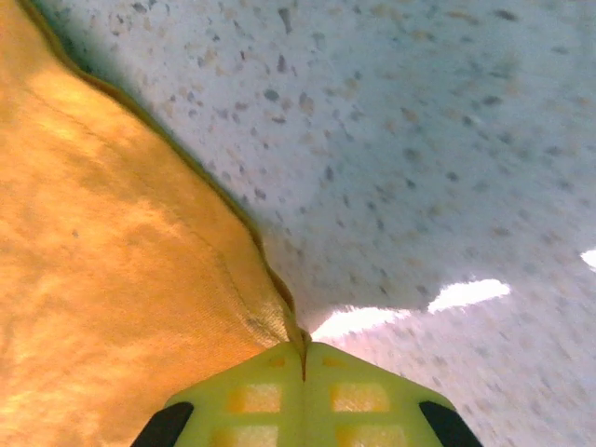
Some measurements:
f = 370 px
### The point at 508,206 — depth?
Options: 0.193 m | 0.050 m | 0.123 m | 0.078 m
0.078 m

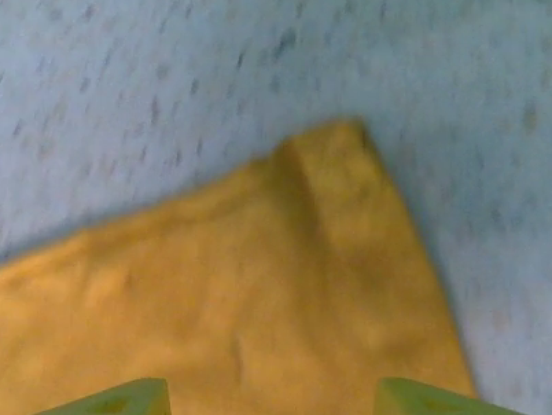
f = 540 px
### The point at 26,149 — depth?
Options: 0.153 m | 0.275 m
0.153 m

